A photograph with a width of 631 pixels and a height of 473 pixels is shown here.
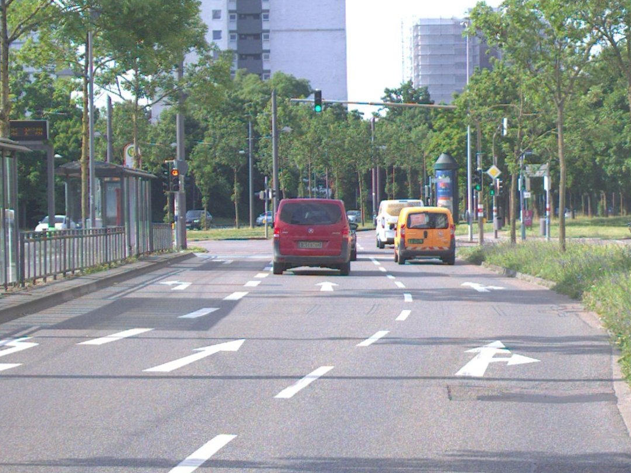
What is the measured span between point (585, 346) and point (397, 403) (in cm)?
671

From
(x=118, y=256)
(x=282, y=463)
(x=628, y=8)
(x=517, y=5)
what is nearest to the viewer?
(x=282, y=463)

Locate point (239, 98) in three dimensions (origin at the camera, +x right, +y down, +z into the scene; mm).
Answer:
(-2415, -4377, 64017)

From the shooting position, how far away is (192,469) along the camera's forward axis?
1201cm

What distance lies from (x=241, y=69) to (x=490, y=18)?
46.8 ft

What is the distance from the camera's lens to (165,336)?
24.1m

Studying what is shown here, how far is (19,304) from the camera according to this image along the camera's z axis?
1118 inches

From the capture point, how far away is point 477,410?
1581cm

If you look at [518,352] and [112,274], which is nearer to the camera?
[518,352]

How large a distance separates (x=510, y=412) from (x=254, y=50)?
48273 millimetres

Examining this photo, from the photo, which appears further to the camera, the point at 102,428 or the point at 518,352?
the point at 518,352

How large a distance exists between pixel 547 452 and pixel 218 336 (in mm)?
11292

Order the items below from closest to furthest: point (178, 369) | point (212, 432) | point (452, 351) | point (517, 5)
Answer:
point (212, 432) → point (178, 369) → point (452, 351) → point (517, 5)

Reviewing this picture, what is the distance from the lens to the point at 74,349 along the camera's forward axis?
21730 millimetres

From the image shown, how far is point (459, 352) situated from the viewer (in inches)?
835

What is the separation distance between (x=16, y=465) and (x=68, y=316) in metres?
15.7

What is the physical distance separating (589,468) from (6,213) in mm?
20426

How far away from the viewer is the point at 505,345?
73.9ft

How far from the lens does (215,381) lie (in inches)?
705

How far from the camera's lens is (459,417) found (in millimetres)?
15277

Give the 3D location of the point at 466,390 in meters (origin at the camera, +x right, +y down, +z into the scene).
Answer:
(1.31, 1.33, 17.34)

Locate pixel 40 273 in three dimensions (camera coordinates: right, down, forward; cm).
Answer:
(-474, 63, 3481)

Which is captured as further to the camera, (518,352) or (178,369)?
(518,352)
